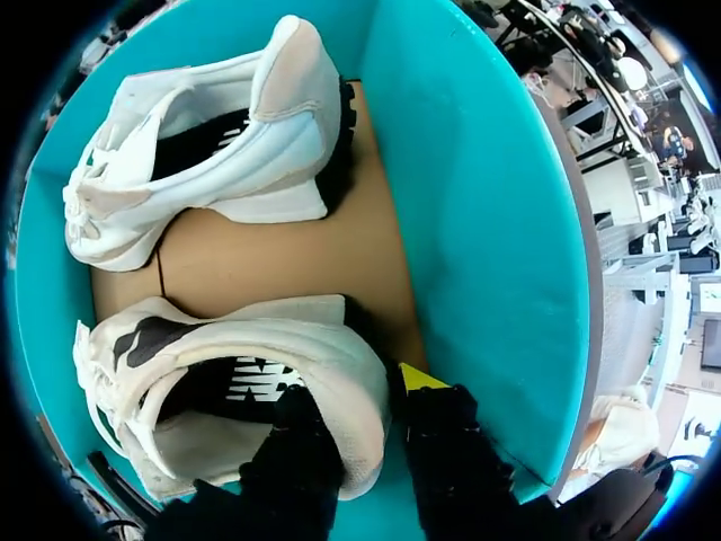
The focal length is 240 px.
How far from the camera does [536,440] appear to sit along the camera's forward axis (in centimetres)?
6.3

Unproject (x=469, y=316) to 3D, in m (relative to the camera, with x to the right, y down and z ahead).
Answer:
(0.045, 0.019, 0.108)

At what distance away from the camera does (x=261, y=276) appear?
0.157m

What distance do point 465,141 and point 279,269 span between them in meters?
0.140

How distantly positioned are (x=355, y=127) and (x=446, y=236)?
0.129 meters

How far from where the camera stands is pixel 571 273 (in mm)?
49

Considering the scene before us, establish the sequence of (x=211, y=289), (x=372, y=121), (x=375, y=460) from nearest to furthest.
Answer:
(x=375, y=460) → (x=211, y=289) → (x=372, y=121)

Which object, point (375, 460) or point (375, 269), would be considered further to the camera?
point (375, 269)

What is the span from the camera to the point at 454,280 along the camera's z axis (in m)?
0.116

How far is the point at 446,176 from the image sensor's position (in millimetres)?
98

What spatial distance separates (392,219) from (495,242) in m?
0.104

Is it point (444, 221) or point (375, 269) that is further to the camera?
point (375, 269)

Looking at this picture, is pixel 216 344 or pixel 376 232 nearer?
pixel 216 344

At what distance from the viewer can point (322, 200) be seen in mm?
145

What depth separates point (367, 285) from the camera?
17.0 cm

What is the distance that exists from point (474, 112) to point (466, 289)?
0.078 metres

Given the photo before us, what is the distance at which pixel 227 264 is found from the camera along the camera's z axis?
0.151 metres

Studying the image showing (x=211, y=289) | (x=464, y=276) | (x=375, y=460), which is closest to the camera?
(x=375, y=460)

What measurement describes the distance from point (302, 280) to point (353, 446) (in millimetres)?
121

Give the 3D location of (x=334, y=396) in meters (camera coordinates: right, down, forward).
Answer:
(-0.014, 0.038, 0.068)

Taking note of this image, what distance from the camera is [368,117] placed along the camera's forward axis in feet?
0.559

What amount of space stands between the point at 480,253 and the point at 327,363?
0.072 m

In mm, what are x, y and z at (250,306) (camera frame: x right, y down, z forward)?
(-88, 20, 148)
